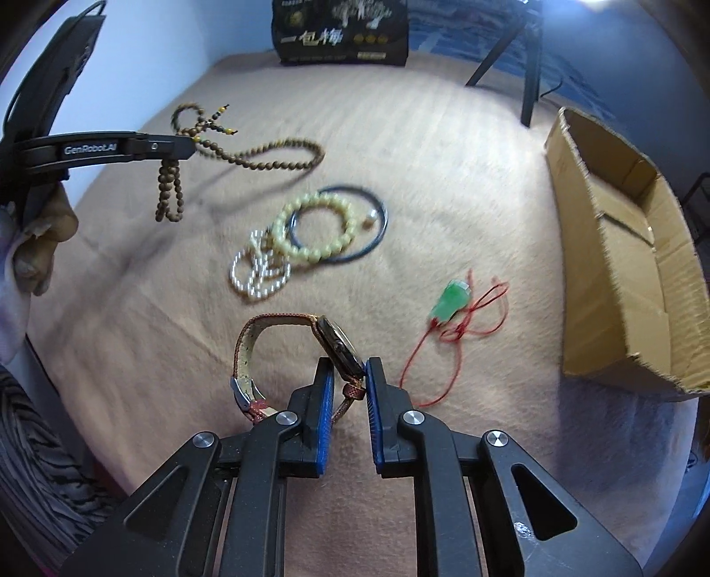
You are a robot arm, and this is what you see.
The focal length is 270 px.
Please tell me whether pixel x=446, y=321 or pixel x=411, y=164 is farther from the camera.
Answer:
Pixel x=411, y=164.
Find the depth of pixel x=380, y=122. In cm, please.
Answer:
Approx. 24.5 centimeters.
Along the optical axis, what's the offset from pixel x=142, y=149 to pixel x=303, y=67? In cm, please.
Answer:
Approx. 24.6 centimeters.
Is pixel x=163, y=265 less than 40 centimeters from the camera?
Answer:
Yes.
i need the depth for pixel x=396, y=441
In cm, please.
Answer:
Approx. 7.1 centimeters.
